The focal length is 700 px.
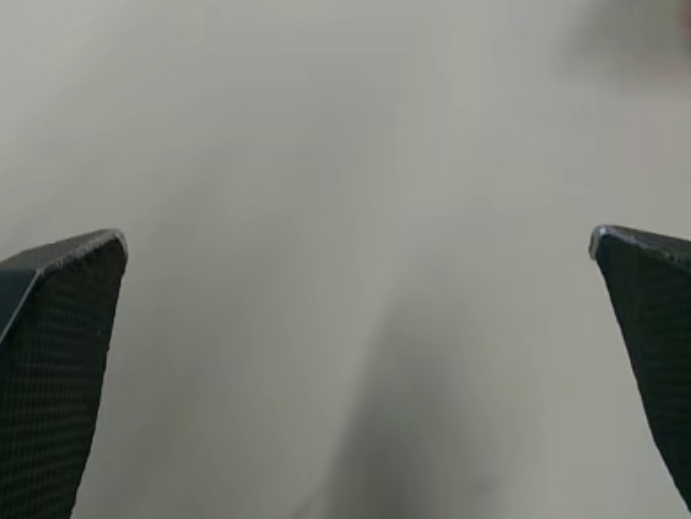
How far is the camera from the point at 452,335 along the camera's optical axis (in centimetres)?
16.0

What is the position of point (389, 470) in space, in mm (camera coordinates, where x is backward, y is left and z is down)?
(-139, -8, 41)

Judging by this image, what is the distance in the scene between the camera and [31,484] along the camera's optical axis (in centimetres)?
6.7

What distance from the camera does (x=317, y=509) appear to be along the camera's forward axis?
5.27 inches

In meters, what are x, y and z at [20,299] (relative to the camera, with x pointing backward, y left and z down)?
(-0.067, 0.032, 0.004)

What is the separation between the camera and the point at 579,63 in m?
0.24

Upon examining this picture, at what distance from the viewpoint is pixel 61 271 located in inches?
2.93

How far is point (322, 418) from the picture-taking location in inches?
5.79

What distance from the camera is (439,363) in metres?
0.15

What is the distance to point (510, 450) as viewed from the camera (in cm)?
14.0

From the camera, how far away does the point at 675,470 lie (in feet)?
0.28

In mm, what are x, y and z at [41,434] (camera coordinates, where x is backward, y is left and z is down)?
(-69, 31, 18)
